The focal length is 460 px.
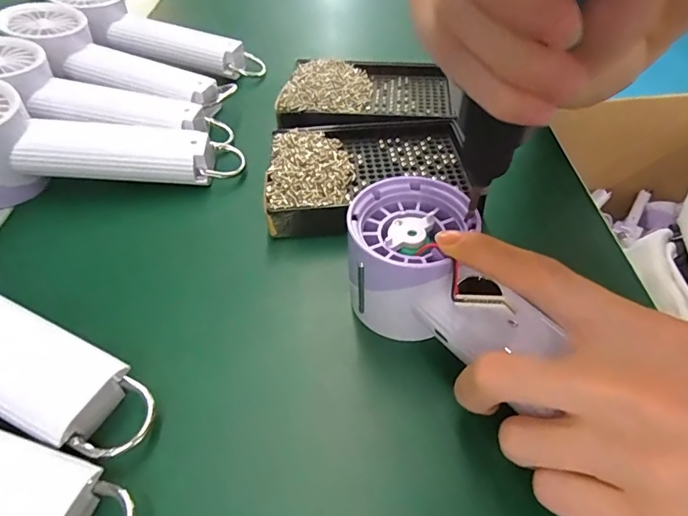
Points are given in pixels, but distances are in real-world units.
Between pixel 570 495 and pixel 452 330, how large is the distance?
73mm

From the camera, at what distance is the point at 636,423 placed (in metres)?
0.131

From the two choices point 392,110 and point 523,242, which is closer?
point 523,242

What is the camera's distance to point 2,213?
1.026 ft

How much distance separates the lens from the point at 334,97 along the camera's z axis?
0.357m

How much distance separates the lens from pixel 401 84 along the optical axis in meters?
0.392

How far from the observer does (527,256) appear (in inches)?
6.92

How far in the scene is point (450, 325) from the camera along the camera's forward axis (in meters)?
0.196

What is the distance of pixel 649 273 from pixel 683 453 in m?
0.283

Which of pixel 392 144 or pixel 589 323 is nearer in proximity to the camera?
pixel 589 323

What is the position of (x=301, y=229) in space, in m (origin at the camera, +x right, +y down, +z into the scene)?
(-0.026, -0.018, 0.284)

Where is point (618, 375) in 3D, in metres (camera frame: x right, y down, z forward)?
(0.086, 0.037, 0.139)

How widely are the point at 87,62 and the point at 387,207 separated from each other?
0.300m

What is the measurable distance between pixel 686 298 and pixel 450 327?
0.762 feet

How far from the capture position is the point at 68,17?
1.271ft

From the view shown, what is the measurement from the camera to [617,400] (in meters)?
0.136

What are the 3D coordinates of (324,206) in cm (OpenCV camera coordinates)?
(-1.1, -3.1, 27.7)

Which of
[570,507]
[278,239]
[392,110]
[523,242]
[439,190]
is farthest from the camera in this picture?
[392,110]

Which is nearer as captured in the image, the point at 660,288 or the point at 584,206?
the point at 584,206

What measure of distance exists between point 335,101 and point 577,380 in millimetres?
278

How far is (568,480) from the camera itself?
0.479 ft

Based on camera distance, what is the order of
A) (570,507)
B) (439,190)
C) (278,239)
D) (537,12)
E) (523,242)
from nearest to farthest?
(537,12) → (570,507) → (439,190) → (278,239) → (523,242)

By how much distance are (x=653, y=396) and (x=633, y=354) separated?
14mm
